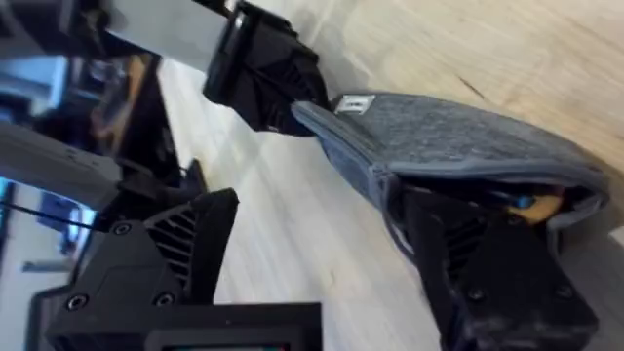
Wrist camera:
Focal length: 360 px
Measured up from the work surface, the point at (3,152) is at 26.8 cm.
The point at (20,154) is 25.3 cm above the work surface.
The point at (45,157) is 23.0 cm above the work surface.
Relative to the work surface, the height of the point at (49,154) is 22.6 cm.
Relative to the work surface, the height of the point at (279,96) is 7.7 cm.
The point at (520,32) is 0.0 cm above the work surface.
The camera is 24.7 cm above the work surface.
